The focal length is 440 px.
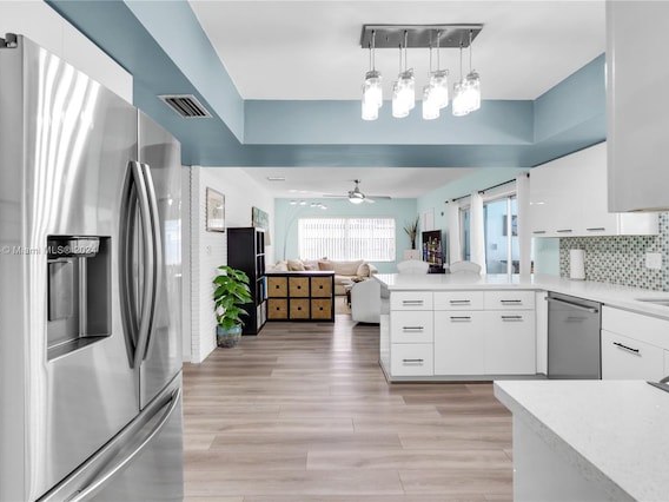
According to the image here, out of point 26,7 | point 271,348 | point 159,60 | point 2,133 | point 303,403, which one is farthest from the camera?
point 271,348

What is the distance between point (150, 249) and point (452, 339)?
307 cm

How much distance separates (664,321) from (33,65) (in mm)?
2814

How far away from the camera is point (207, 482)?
7.39ft

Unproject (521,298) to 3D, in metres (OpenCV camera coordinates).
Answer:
(1.61, 0.41, 3.80)

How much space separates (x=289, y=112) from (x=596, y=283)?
302 cm

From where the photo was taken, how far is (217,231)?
17.5ft

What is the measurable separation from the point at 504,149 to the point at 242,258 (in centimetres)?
362

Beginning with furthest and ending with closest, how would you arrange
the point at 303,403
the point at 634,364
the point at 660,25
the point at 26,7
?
the point at 303,403 > the point at 634,364 > the point at 26,7 > the point at 660,25

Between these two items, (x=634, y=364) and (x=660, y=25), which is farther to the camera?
(x=634, y=364)

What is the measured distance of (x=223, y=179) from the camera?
5.71 meters

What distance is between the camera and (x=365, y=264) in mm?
10446

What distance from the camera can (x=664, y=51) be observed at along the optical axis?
0.66m

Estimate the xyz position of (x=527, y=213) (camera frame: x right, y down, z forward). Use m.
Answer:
(2.34, -0.45, 5.37)

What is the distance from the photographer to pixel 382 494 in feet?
7.03

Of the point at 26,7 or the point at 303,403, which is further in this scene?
the point at 303,403

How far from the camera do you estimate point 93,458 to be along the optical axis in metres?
1.10

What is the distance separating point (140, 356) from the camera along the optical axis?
4.21 feet

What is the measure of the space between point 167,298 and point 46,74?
0.82 meters

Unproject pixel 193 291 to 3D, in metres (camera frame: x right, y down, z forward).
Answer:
(-1.50, 0.43, 4.59)

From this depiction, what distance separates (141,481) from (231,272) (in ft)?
13.2

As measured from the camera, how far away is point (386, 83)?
10.9ft

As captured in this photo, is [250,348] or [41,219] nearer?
[41,219]
